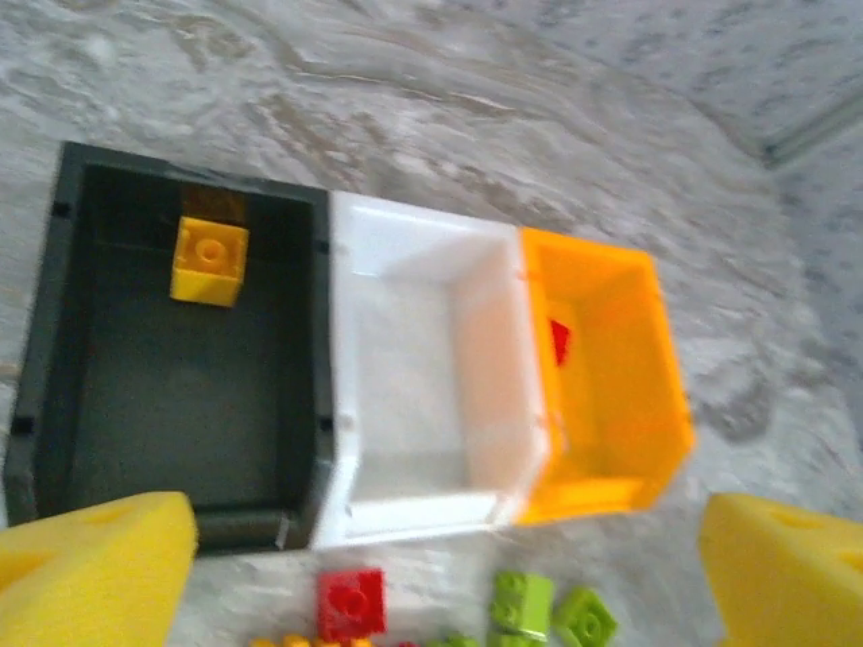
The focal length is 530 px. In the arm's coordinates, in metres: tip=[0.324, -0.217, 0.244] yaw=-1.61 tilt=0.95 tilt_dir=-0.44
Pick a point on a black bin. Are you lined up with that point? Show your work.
Black bin: at (162, 405)
Spot straight below the gripper: (257, 538)
Gap right in the image ≈ -0.052 m
Gap up in the image ≈ 0.066 m
Image right, in the arm's axes = (cos(yaw), sin(yaw)) = (cos(-1.61), sin(-1.61)) = (-0.039, -0.999)
Image up, in the arm's axes = (-sin(yaw), cos(yaw)) = (0.999, -0.039)
Move = gap right × image right + gap up × image up = -0.052 × (-0.039, -0.999) + 0.066 × (0.999, -0.039) = (0.068, 0.049) m
Target = tip + move = (0.324, -0.217) + (0.068, 0.049) = (0.392, -0.168) m
Distance to move = √(0.068² + 0.049²) = 0.084 m
Lined up (within 0.02 m)? 0.084 ≥ 0.02, so no
